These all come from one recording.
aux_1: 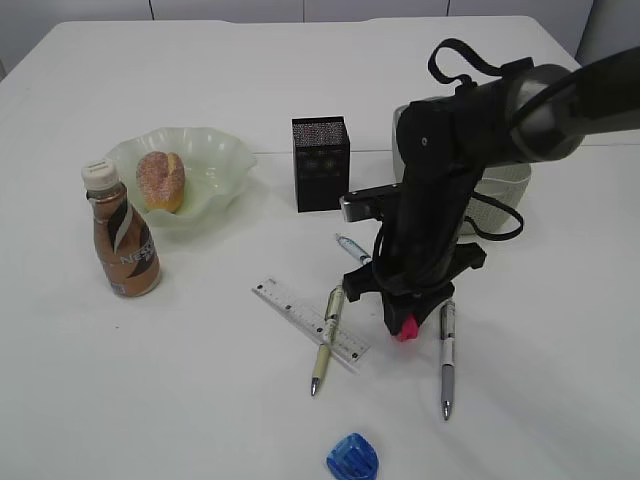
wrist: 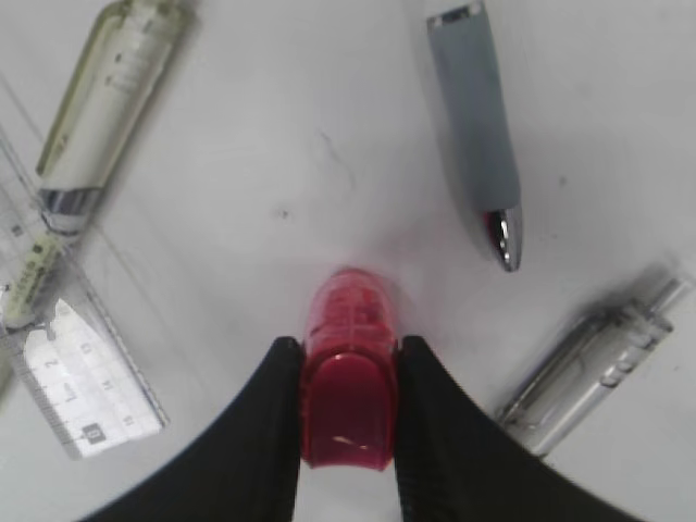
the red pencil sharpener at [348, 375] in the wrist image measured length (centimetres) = 4.5
